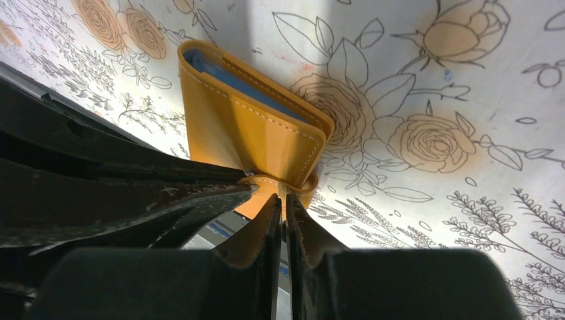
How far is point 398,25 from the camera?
83 millimetres

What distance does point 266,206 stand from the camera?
0.410 feet

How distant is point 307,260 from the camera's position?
67 mm

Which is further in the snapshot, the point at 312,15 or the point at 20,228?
the point at 312,15

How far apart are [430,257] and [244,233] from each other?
2.66 inches

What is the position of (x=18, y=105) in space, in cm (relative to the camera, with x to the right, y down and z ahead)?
(-7.3, -1.6, 7.8)

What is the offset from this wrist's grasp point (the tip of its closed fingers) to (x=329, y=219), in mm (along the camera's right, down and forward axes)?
(28, 16, 27)

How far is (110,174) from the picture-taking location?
96mm

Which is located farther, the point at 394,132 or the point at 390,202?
the point at 390,202

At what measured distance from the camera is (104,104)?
0.251m

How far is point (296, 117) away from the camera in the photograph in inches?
4.79

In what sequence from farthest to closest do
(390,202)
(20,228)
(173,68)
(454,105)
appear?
1. (173,68)
2. (390,202)
3. (454,105)
4. (20,228)

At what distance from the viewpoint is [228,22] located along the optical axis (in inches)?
4.54

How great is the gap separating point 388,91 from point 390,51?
1.4 cm

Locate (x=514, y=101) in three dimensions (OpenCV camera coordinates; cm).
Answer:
(6.4, -1.7, 8.0)

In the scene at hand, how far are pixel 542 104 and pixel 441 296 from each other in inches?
2.99

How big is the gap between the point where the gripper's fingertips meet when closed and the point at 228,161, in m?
0.036

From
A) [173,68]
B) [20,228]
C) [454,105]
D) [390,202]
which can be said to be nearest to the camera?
[20,228]

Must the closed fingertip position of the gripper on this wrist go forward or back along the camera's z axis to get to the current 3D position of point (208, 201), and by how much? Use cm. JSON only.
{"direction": "back", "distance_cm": 2.2}

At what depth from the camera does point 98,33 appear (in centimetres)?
17.4

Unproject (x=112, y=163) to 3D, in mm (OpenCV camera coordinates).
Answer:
(-58, 0, 97)

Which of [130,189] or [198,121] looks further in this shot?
[198,121]

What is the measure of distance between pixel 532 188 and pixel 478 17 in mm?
60

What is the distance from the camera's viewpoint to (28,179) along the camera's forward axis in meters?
0.069

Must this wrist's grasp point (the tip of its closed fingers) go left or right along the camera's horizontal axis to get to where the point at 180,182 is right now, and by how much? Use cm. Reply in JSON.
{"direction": "left", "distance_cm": 4.2}

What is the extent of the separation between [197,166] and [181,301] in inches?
3.97

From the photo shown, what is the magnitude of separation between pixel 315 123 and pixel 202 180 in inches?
2.19
